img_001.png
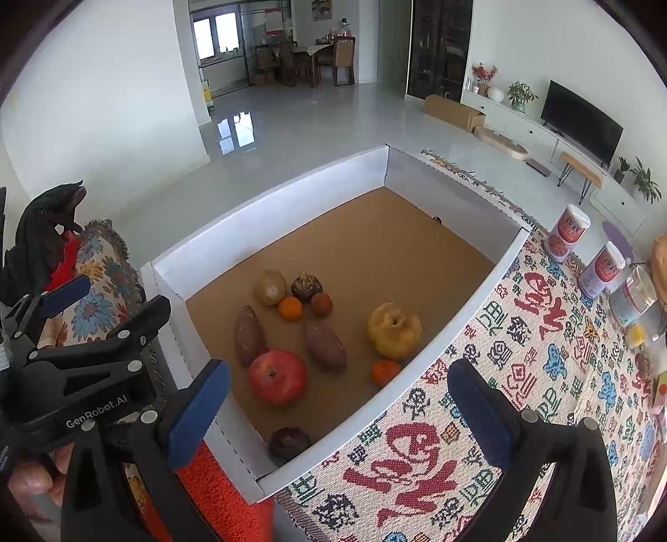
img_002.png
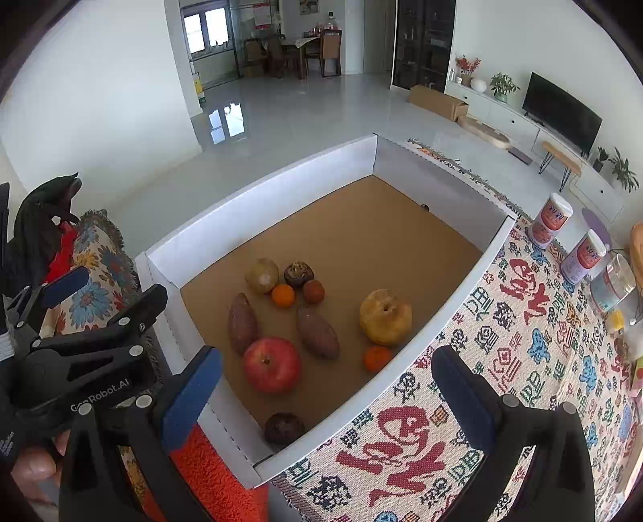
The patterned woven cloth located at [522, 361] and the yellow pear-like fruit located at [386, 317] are 24.6 cm apart.
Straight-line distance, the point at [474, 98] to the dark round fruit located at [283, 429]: 309.1 cm.
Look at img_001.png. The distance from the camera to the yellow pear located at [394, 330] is 27.4 cm.
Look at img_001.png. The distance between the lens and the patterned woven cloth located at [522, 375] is 28.0 cm.
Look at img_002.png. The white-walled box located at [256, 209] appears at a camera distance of 36.1 cm.
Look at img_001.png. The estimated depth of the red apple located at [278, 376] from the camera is 24.2 cm.
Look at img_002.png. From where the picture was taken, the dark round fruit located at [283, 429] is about 22.4 cm away.
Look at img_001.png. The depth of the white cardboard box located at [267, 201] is 34.4 cm.
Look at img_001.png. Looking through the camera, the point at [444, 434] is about 24.9 cm away.
